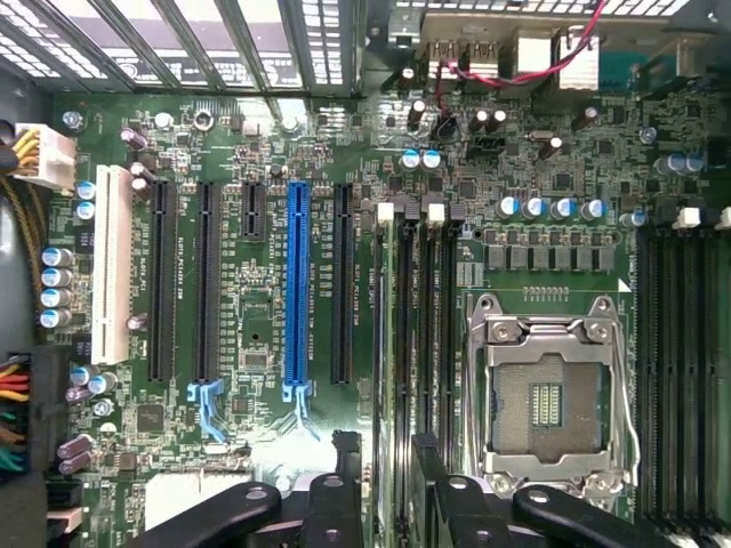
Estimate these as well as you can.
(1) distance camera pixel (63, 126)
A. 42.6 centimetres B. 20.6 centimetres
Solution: B
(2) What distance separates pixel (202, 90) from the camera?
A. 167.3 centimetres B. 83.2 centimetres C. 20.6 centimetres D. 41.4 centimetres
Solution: C
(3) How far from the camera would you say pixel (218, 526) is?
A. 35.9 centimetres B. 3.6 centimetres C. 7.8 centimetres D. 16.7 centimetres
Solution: C
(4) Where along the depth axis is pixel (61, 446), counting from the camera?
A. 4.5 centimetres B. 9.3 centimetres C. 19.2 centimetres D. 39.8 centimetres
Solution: C
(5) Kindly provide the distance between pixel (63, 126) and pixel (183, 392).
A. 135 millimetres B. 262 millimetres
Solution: A
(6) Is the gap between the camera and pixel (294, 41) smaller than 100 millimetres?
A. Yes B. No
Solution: B
